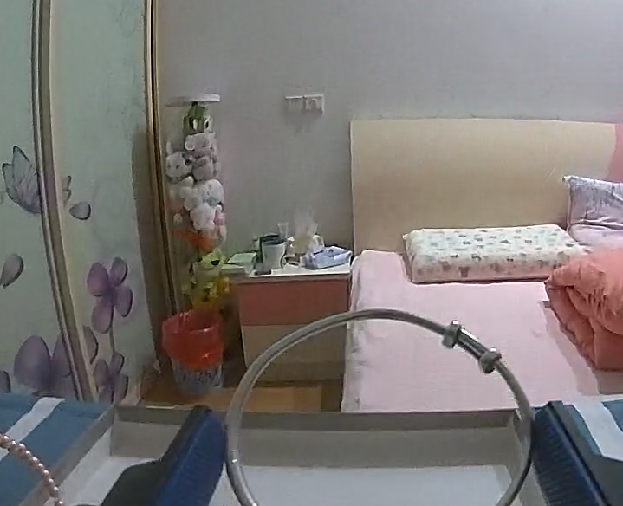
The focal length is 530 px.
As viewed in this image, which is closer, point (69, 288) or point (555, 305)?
point (555, 305)

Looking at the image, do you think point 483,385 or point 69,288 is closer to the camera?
point 483,385

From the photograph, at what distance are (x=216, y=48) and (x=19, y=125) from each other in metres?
1.095

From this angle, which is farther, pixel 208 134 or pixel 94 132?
pixel 208 134

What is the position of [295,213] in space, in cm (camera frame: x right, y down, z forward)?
(-7.3, -17.2, 233.2)

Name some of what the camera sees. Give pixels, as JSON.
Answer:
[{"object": "bed", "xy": [469, 321]}, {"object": "silver bangle", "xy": [377, 441]}]

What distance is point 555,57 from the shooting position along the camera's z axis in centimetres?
207.8

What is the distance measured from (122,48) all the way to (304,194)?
1014 millimetres

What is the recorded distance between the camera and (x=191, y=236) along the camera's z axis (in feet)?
7.297

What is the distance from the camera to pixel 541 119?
212.8 cm

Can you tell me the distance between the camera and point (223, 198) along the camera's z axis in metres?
2.359

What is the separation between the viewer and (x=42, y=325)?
1.487 meters

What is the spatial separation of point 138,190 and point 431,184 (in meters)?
1.242

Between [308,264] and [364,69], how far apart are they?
86.9 cm

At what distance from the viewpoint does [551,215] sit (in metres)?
2.124

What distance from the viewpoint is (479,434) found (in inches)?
14.35

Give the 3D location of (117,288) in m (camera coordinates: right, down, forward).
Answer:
(-0.752, 0.127, 1.960)

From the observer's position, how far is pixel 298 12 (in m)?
2.177
